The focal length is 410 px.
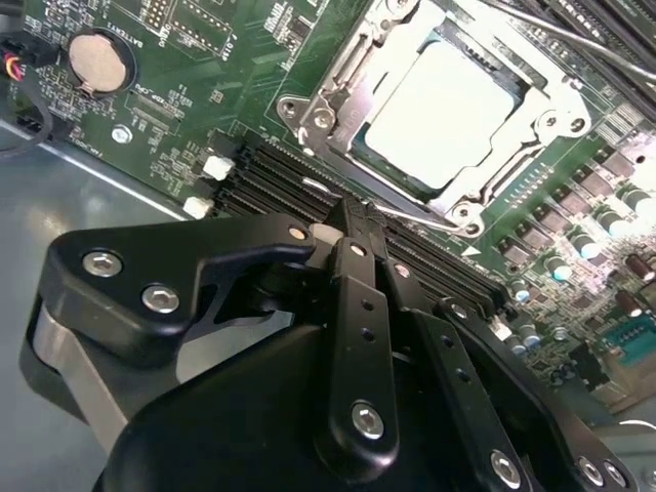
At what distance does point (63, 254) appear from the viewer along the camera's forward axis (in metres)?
0.068

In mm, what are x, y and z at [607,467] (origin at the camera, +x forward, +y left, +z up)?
(81, -57, -45)

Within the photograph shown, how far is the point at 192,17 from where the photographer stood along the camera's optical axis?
0.458 ft

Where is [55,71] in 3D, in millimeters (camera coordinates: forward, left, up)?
(152, 102, 65)

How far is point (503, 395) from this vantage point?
9.8 centimetres

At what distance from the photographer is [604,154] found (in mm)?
156

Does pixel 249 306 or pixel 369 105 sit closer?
pixel 249 306

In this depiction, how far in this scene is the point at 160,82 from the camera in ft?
0.499

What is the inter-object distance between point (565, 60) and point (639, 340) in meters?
0.145

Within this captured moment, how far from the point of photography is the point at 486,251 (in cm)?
18.6

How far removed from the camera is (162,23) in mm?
141

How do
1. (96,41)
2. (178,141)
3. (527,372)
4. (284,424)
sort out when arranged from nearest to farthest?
(284,424) → (527,372) → (96,41) → (178,141)

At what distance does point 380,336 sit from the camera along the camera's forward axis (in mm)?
84

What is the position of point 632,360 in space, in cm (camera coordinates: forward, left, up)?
(20.3, -15.5, -5.9)

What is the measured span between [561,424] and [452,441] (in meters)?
0.034

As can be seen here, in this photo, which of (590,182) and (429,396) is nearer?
(429,396)

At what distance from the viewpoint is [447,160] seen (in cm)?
15.5

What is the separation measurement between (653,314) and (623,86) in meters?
0.110

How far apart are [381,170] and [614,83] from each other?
0.087m

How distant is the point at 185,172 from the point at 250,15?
68 millimetres

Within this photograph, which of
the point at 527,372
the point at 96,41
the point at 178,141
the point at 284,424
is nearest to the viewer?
the point at 284,424

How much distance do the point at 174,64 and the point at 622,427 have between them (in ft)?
0.821

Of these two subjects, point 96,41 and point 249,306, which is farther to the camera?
point 96,41
